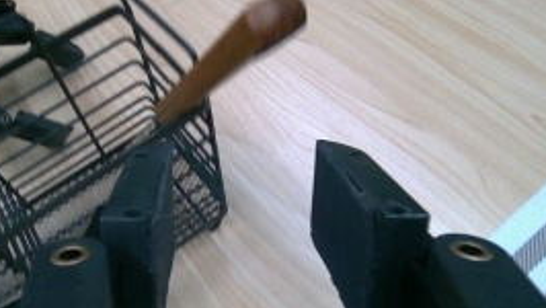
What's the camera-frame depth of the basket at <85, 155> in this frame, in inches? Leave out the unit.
12.0
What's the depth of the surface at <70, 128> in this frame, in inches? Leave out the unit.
11.5
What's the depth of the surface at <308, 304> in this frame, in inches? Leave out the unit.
9.9
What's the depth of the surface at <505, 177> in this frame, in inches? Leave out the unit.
11.7
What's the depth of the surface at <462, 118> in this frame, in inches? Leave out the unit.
12.7
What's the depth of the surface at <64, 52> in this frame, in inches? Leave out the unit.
13.0
